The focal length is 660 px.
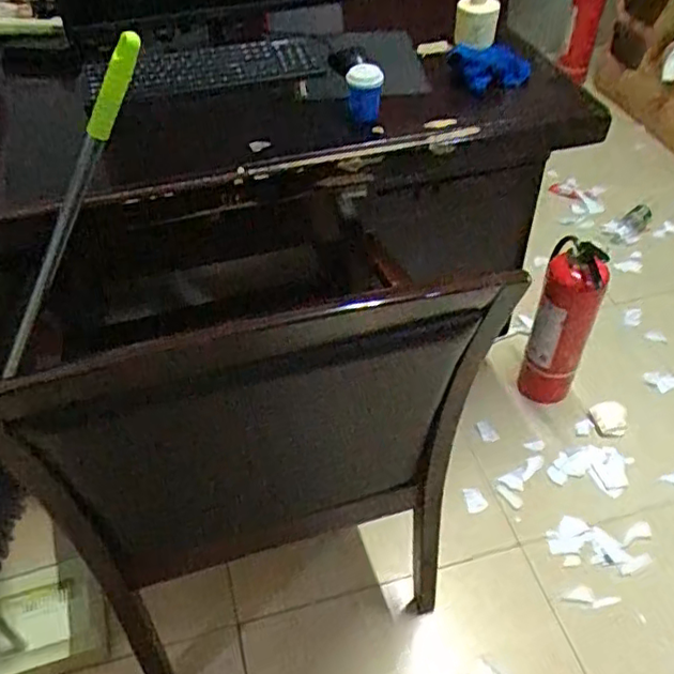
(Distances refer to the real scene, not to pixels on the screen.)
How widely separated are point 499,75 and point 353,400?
73.6 cm

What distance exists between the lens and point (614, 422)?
149.6 cm

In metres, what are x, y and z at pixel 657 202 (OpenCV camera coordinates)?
(1.008, -0.422, 2.074)

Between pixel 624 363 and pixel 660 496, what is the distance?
0.35 meters

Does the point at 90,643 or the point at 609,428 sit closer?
the point at 90,643

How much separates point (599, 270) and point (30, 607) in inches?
48.95

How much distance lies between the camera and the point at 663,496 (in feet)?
4.60

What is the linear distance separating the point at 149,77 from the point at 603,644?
131.5cm

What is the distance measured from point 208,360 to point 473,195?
0.77 m

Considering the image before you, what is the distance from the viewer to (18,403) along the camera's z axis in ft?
1.86

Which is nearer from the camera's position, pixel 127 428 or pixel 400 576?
pixel 127 428

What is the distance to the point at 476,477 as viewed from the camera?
1404mm

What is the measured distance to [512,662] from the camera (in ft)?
3.88

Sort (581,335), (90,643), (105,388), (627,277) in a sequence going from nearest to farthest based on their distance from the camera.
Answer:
(105,388)
(90,643)
(581,335)
(627,277)

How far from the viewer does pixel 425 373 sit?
767 millimetres

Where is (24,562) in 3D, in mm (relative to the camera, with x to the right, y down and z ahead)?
(-623, 448, 1312)

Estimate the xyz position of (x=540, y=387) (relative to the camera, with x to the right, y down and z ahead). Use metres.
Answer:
(0.475, 0.119, 1.538)

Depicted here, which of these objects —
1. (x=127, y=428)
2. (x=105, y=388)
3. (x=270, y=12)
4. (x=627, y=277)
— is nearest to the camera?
(x=105, y=388)

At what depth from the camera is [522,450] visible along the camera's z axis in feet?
4.83

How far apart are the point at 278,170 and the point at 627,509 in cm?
100.9

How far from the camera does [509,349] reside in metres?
1.63

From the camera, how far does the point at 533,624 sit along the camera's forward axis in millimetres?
1230

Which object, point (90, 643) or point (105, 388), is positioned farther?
point (90, 643)
